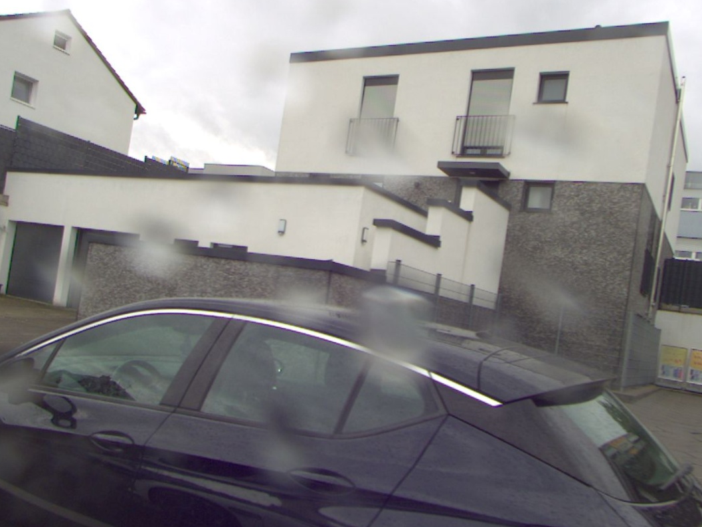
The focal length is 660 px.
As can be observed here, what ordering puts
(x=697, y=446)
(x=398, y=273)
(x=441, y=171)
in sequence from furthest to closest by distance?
(x=441, y=171)
(x=398, y=273)
(x=697, y=446)

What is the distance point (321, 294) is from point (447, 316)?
471cm

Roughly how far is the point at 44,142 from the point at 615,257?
16.7 m

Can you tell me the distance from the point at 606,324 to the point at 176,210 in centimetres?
1041

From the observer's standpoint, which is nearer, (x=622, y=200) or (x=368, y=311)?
(x=368, y=311)

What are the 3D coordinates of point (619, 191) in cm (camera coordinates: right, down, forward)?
(625, -160, 1560)

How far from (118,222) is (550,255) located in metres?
10.8

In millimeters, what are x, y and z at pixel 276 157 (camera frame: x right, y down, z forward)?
(-2342, -3160, 20584)

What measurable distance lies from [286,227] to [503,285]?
598 centimetres

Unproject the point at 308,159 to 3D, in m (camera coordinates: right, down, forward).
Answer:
(-1.30, -3.02, 20.05)

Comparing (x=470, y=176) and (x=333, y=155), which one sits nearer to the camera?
(x=470, y=176)

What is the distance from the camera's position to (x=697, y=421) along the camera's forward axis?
13.1 m

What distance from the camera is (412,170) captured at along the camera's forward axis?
1824cm

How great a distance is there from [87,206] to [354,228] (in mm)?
8175

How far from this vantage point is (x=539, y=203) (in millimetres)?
16748

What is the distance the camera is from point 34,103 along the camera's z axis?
2778 centimetres

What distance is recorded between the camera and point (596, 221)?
15746mm

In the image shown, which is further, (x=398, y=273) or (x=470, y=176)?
(x=470, y=176)

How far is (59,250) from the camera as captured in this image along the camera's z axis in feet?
58.8

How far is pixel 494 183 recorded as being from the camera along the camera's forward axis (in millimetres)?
17425

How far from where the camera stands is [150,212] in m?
16.1

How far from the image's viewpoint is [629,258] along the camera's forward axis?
15.3m

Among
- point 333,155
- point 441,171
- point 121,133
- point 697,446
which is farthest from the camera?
point 121,133
